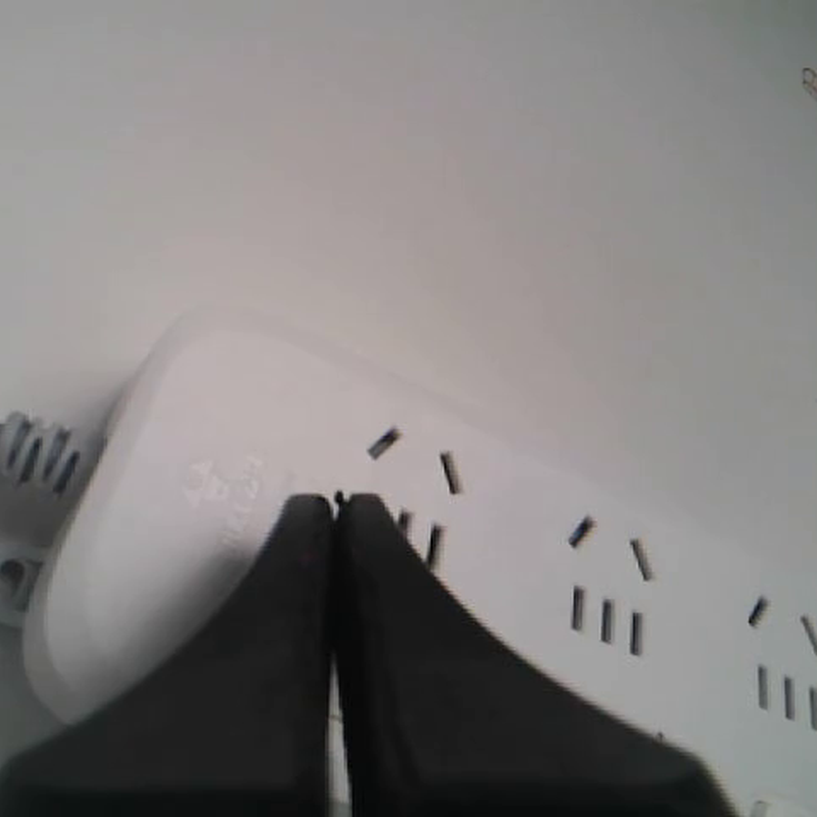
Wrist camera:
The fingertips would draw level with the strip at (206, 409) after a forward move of 2.8 centimeters.
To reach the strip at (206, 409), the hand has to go left.
